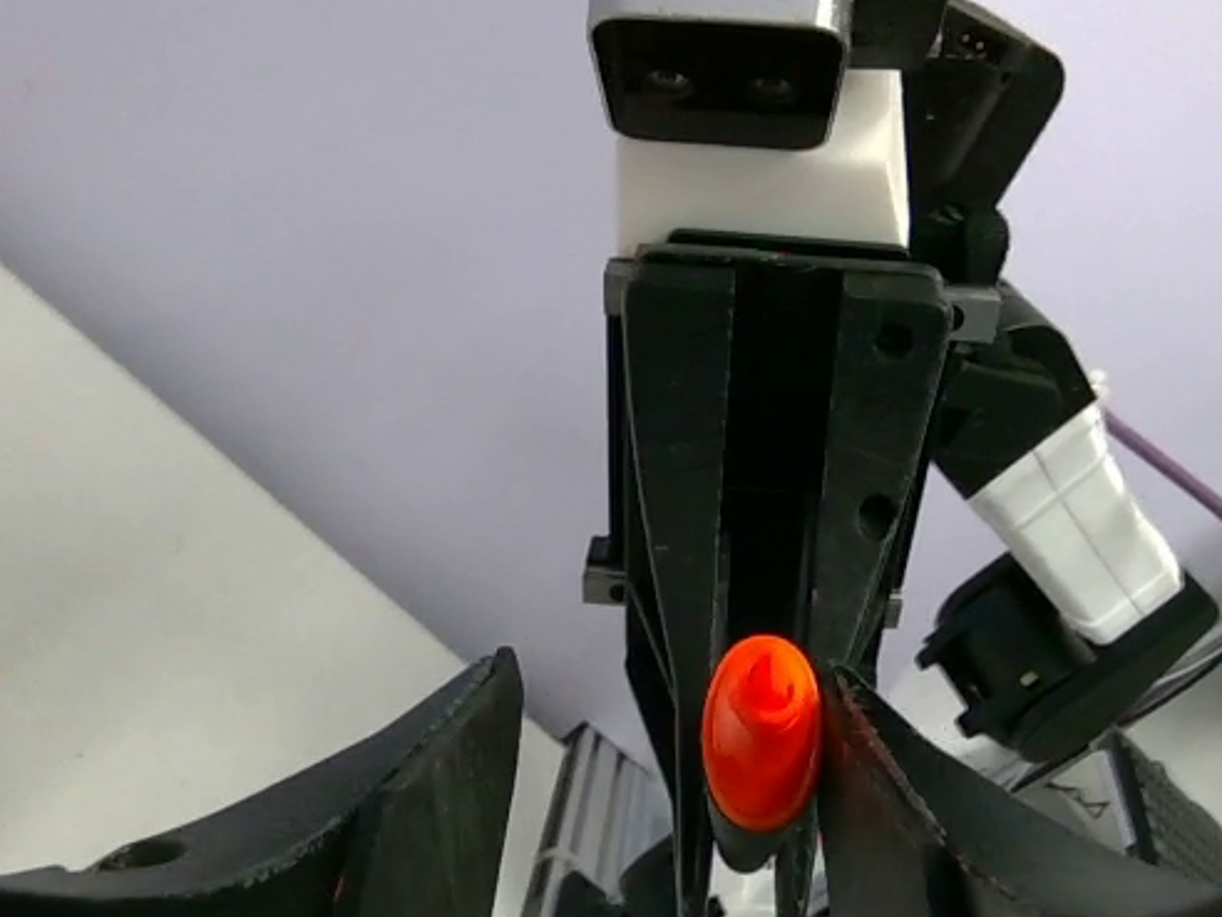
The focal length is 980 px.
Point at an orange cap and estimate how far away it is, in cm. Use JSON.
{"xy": [761, 714], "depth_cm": 12.8}
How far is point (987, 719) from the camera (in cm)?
50.7
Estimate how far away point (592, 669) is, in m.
0.882
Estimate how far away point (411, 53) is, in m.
0.688
